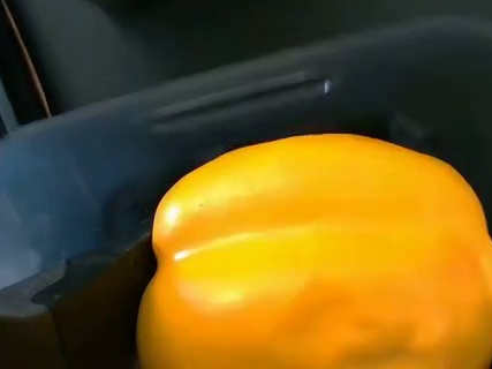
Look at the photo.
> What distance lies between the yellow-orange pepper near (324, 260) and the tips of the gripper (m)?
0.044 metres
